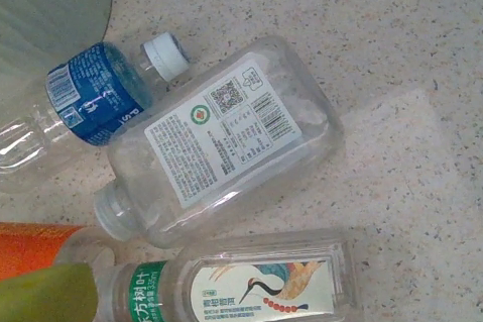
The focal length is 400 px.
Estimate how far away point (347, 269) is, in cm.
20.8
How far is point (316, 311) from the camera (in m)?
0.20
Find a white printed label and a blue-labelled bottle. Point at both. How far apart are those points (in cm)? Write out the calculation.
White printed label: at (235, 123), depth ≈ 24.1 cm
Blue-labelled bottle: at (22, 141), depth ≈ 25.8 cm
Offset in the image plane ≈ 14.3 cm
Depth offset = 25.8 - 24.1 = 1.7 cm
Distance = √(offset in the image plane² + depth offset²) = √(14.3² + 1.7²) = 14.4 cm
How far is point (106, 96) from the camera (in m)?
0.26
